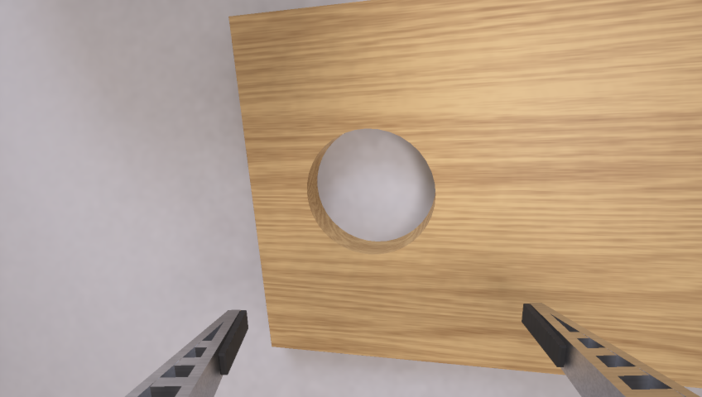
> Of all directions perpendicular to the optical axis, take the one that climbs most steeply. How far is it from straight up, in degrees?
70°
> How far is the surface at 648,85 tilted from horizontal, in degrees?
0°
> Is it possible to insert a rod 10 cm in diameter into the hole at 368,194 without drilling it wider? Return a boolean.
false
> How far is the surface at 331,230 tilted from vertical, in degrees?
0°
